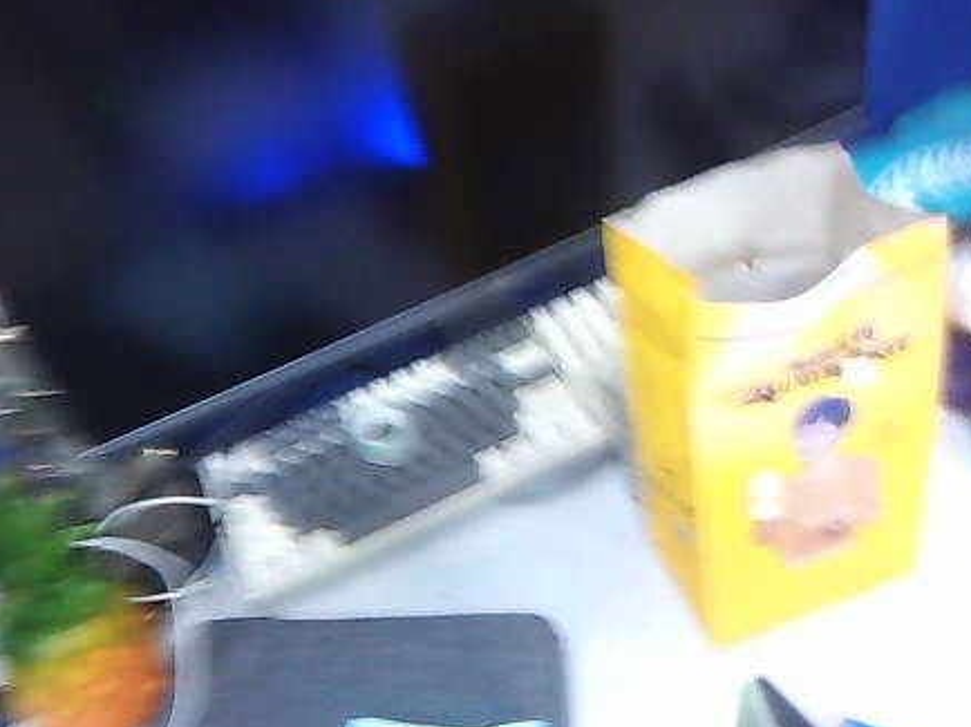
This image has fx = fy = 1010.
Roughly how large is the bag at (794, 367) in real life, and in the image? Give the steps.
True span: about 29.0 cm
Endpoints: (764, 154), (828, 599)
Span in the image = sqrt((828 - 764)^2 + (599 - 154)^2) = 450 px
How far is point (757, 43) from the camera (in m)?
0.700
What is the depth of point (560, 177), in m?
0.695
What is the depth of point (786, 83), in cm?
73.1
